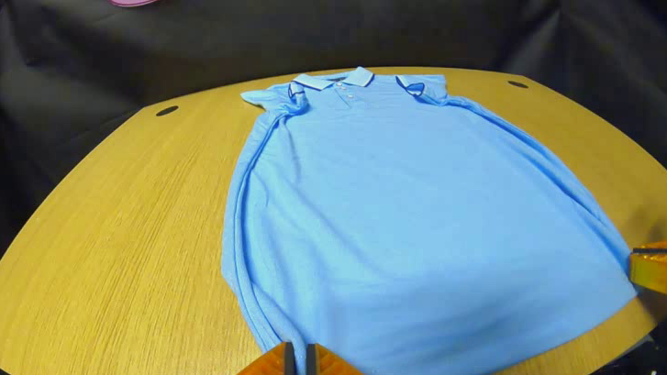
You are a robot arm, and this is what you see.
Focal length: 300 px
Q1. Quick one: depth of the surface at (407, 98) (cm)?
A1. 44.2 cm

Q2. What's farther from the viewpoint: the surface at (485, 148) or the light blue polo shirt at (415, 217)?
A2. the surface at (485, 148)

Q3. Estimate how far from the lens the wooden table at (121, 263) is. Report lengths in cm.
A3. 18.7 cm

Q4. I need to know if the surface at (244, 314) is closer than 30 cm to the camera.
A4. yep

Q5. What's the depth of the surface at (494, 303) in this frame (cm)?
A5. 13.9 cm

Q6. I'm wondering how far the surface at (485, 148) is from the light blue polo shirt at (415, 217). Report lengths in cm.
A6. 16.1 cm

